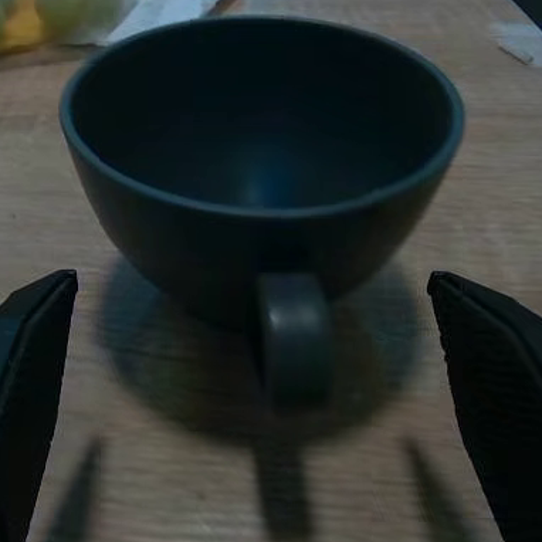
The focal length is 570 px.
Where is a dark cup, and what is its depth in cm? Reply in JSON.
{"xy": [263, 159], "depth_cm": 19.2}
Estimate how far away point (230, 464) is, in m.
0.143
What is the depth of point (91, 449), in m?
0.147
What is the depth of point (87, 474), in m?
0.142
